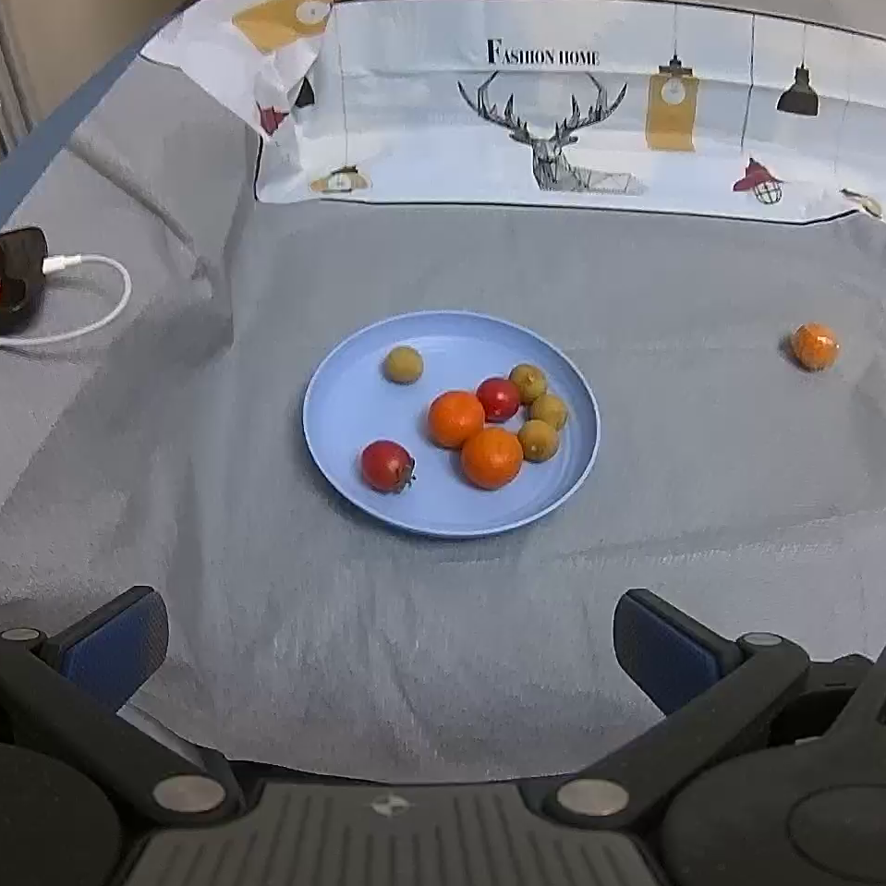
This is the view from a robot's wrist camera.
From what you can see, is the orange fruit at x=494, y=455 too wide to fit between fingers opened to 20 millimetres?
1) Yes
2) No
1
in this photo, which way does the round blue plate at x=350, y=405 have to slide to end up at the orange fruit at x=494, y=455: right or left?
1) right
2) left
1
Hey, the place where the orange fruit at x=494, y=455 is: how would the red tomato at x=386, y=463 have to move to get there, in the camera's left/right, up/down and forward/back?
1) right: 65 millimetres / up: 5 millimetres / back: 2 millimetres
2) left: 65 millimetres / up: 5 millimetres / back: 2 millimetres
1
